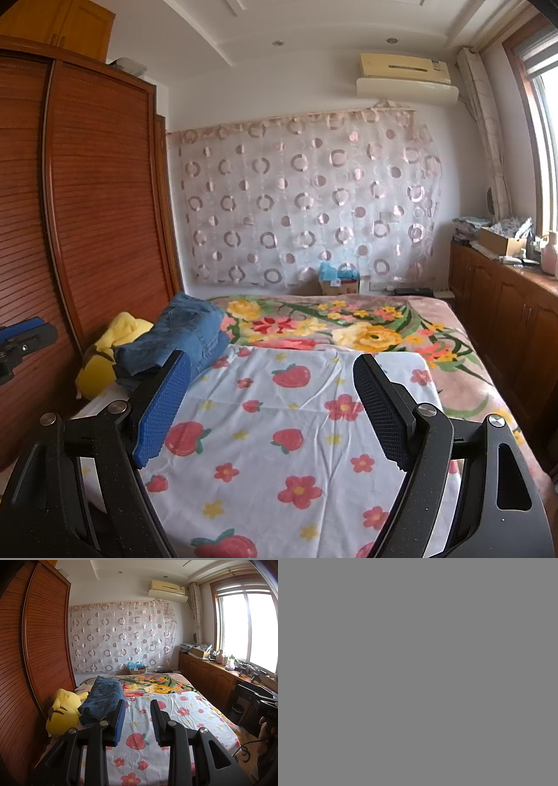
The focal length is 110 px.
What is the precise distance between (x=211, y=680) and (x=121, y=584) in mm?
2485

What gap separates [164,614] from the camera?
1.94 m

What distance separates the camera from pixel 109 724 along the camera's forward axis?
78mm

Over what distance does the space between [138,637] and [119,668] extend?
2.403 feet

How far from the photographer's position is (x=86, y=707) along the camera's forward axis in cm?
34.8

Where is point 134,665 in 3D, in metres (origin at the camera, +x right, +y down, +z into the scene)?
(-0.085, -0.197, 2.149)

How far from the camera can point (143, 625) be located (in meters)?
1.98

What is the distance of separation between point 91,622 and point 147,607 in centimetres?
116.7

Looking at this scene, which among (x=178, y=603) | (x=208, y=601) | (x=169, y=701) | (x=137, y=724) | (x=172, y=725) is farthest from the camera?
(x=178, y=603)

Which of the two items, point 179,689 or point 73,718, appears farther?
point 179,689

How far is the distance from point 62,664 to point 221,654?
225.1 centimetres

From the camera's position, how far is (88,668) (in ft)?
6.84

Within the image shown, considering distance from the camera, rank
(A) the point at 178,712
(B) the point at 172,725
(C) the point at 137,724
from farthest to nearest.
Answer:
(A) the point at 178,712 → (C) the point at 137,724 → (B) the point at 172,725

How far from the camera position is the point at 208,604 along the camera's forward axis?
4.760 feet

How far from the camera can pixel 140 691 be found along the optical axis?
121.9 cm

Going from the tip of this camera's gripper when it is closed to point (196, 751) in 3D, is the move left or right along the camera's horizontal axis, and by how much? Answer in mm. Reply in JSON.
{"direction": "right", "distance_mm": 44}

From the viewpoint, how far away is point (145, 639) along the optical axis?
209.3cm

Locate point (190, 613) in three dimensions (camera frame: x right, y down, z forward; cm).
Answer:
(124.1, -147.5, 201.0)

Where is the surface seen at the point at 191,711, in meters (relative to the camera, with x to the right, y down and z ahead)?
(0.262, 0.180, 0.460)

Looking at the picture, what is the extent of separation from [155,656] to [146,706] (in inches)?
71.56

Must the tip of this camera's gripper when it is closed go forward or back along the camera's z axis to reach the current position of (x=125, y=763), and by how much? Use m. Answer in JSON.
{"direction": "forward", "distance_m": 0.107}

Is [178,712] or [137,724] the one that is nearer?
[137,724]

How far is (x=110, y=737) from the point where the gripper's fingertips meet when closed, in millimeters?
67

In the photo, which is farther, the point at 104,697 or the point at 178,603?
the point at 178,603

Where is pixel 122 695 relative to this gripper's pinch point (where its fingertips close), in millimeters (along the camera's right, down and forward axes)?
(-67, 51, 317)

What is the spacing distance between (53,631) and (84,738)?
1.11m

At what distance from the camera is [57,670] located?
32.82 inches
